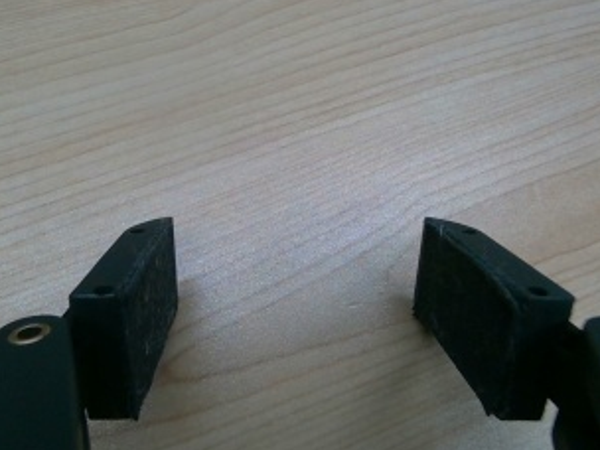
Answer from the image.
The spot at (190, 68) is farther from the camera than the spot at (168, 253) by 6.2 cm.
The spot at (186, 91) is farther from the camera than the spot at (231, 255) by 2.8 cm.
The spot at (64, 156) is farther from the camera than the spot at (36, 320) by 6.3 cm.
The camera is separated from the spot at (222, 70) by 15.1 cm.
The distance of the spot at (186, 91) from the spot at (190, 68) is about 1.2 cm.
